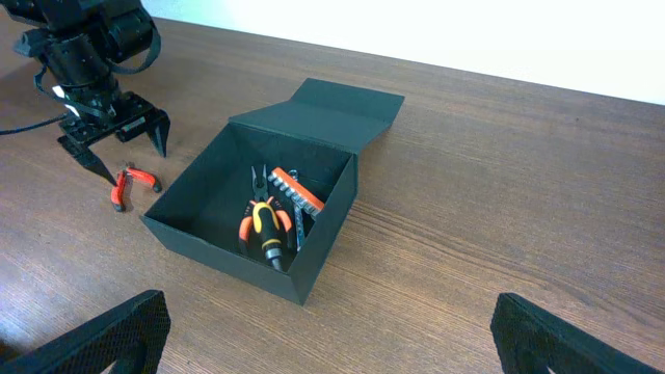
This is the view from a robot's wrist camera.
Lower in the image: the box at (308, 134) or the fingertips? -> In the image, the fingertips appear lower than the box at (308, 134).
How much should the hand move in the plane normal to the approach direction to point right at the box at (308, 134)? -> The gripper should go 3.2 cm left and 5.6 cm down.
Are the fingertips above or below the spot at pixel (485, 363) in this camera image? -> In the camera image, the fingertips are above the spot at pixel (485, 363).
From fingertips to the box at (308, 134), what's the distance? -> 38.0 cm in a straight line.
